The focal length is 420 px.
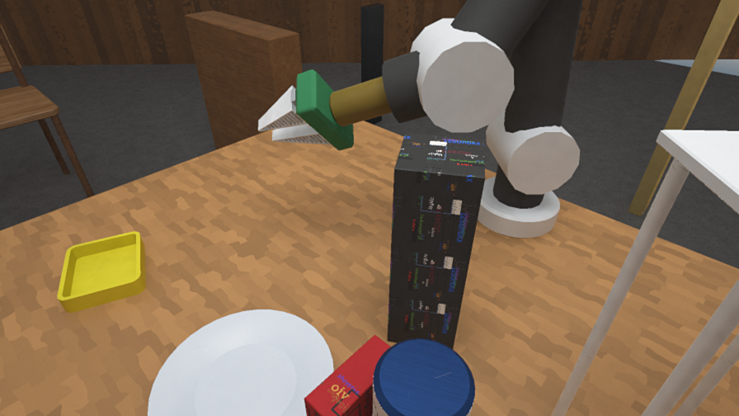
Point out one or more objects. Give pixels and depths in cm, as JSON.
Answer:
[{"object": "box", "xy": [432, 234], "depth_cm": 34.6}, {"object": "tray", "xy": [102, 271], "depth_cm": 51.8}]

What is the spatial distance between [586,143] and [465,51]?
2.407 m

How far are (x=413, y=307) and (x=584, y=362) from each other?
0.487 feet

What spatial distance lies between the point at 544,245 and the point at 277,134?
38.2 centimetres

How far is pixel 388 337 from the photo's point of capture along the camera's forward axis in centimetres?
43.4

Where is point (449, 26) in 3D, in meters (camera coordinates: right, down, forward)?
(0.081, -0.181, 0.420)

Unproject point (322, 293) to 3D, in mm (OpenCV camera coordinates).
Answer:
(-55, 101, 494)

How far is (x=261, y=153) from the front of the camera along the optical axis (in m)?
0.777

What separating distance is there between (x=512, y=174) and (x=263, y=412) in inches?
15.09

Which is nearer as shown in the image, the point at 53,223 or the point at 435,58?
the point at 435,58

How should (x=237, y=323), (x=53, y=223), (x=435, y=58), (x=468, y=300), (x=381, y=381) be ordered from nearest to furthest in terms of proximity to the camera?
(x=381, y=381)
(x=435, y=58)
(x=237, y=323)
(x=468, y=300)
(x=53, y=223)

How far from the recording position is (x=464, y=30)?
40.5 centimetres

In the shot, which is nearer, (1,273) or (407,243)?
(407,243)

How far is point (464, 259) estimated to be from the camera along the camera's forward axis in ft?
1.164

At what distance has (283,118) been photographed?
0.476 metres

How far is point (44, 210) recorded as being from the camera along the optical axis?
1.901 m

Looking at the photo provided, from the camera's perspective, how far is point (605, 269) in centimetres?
52.7

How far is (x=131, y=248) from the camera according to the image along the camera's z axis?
1.815 ft
